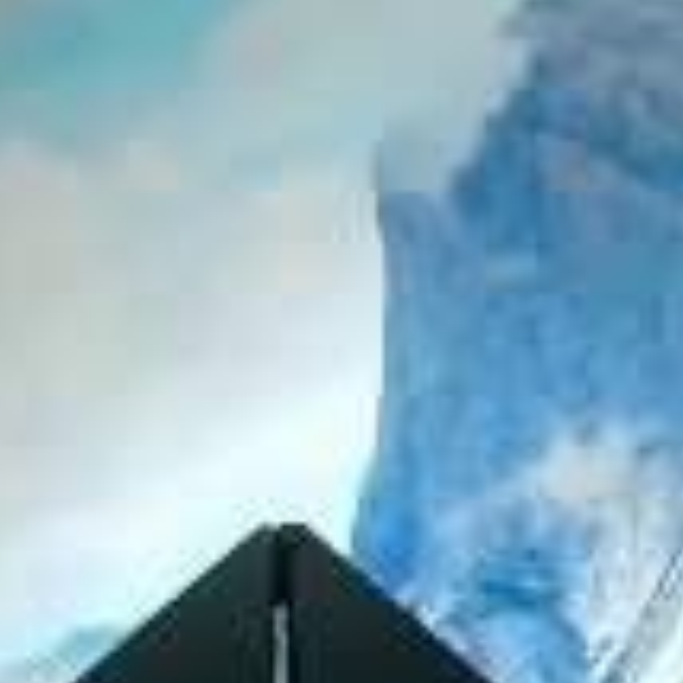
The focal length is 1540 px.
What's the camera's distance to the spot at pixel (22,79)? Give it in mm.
786
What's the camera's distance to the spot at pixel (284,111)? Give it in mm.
703
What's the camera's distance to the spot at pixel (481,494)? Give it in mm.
564
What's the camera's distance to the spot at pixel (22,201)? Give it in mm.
741
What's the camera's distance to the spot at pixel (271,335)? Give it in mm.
640
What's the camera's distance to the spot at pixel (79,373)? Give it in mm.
672
